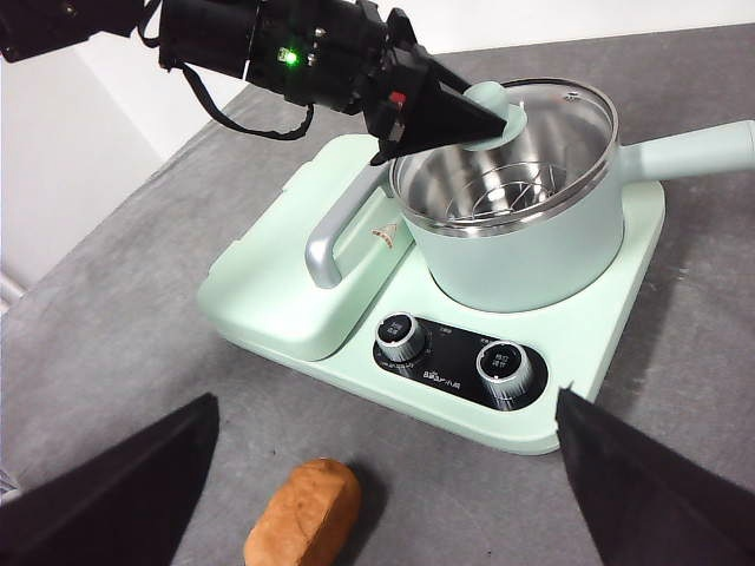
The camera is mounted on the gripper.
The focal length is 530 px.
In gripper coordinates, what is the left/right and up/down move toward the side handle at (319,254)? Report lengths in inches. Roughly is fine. left 2 inches, down 2 inches
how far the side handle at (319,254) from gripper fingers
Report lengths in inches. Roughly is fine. 12 inches
